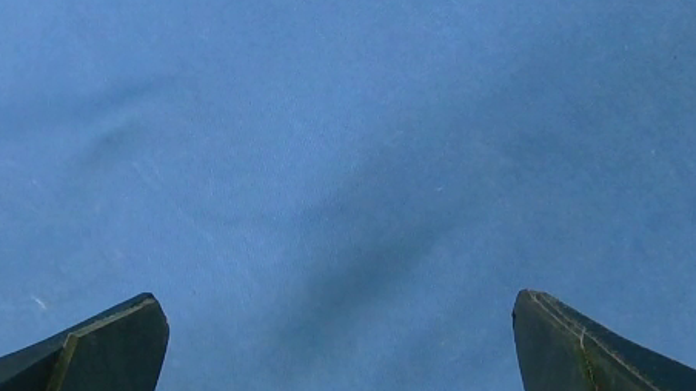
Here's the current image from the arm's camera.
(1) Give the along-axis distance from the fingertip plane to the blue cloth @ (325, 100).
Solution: 10.3cm.
